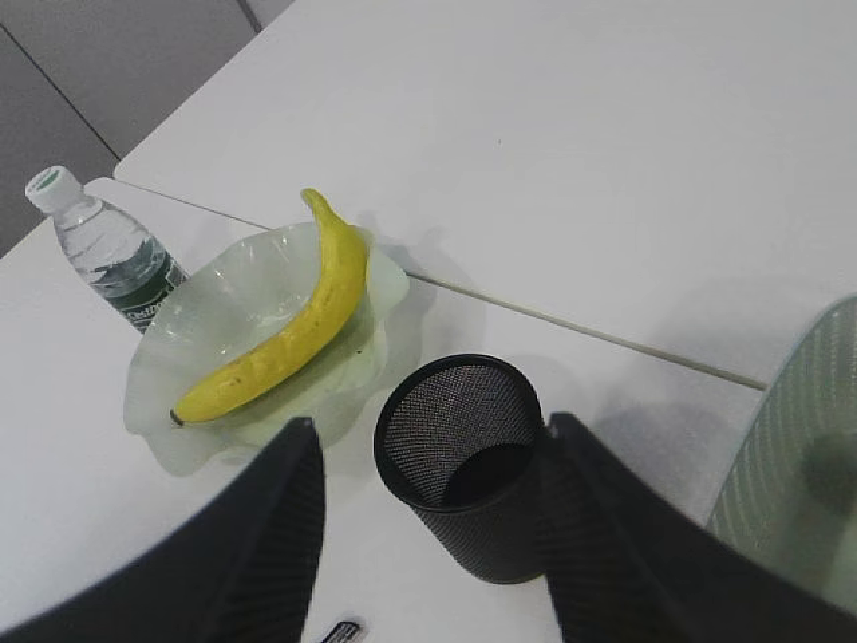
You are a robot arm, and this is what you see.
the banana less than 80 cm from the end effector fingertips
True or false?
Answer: true
